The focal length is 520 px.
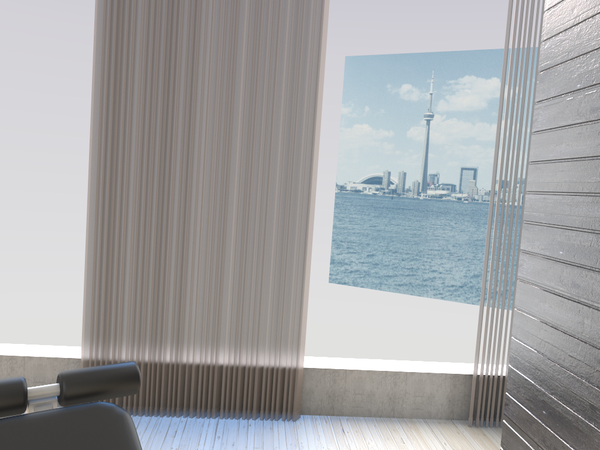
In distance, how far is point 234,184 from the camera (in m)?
2.59

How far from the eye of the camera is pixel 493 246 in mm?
2723

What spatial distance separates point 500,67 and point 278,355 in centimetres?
3054

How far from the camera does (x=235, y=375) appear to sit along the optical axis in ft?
8.78

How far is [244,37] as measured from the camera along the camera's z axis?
2541mm

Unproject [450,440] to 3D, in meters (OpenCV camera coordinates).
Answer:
(0.76, 1.09, 2.62)

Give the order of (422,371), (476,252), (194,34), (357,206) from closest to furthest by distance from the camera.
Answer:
(194,34), (422,371), (476,252), (357,206)

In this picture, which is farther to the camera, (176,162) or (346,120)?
(346,120)

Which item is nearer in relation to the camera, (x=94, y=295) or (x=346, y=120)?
(x=94, y=295)

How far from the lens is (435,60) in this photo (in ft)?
101

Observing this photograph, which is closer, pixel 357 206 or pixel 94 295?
pixel 94 295

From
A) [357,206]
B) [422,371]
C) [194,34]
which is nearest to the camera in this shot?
[194,34]

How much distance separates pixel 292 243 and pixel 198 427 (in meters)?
1.02

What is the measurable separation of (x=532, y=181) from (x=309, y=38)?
125cm

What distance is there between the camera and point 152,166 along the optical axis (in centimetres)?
255

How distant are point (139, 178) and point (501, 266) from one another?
1915mm

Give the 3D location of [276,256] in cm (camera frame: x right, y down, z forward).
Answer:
(-12, 16, 264)

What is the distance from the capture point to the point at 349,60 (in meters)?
33.2

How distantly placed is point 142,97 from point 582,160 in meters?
1.95

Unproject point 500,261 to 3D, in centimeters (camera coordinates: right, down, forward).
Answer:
(1144, 209, 2971)

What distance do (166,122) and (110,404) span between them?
1.64m

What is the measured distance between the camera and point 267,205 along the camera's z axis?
2614 millimetres

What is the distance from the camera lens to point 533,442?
206 cm
